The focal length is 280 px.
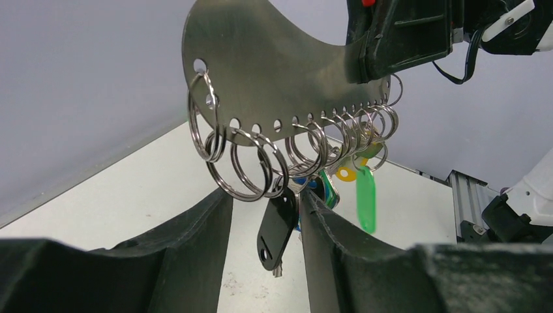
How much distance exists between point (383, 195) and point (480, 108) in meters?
0.327

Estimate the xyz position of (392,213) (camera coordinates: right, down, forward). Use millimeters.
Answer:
(260, 118, 619)

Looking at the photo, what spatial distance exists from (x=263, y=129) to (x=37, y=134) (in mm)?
520

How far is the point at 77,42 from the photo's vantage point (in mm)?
442

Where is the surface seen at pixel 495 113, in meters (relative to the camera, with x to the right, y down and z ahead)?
(0.533, -0.113, 0.674)

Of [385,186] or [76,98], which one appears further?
[385,186]

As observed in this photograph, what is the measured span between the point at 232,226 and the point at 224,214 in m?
0.410

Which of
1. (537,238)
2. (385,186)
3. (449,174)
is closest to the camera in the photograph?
(537,238)

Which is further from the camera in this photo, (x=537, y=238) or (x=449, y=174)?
(x=449, y=174)

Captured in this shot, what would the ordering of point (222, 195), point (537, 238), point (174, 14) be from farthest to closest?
point (174, 14) > point (537, 238) > point (222, 195)

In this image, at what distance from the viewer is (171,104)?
71.2cm

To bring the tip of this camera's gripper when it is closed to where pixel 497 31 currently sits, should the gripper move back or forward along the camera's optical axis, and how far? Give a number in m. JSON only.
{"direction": "forward", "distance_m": 0.087}

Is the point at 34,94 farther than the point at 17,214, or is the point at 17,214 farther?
the point at 17,214

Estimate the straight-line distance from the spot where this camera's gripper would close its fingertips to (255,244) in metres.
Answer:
0.368

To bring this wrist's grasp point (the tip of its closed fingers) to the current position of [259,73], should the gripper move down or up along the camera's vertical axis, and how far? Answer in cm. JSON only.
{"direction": "up", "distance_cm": 4.5}

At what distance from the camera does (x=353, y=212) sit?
599mm

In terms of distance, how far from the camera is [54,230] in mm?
446

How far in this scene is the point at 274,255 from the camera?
139 millimetres

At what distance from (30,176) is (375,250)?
593 mm

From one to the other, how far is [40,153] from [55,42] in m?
0.185

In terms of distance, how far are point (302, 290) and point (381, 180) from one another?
15.04 inches

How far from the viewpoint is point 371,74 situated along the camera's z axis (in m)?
0.136

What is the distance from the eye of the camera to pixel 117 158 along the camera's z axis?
60.3 cm

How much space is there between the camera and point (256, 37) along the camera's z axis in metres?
0.087

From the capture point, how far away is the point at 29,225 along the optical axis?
447 millimetres

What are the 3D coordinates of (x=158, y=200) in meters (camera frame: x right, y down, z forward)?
(-0.220, 0.077, 0.533)

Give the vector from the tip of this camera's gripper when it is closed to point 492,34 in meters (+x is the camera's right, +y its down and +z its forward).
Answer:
(0.191, -0.124, 0.089)
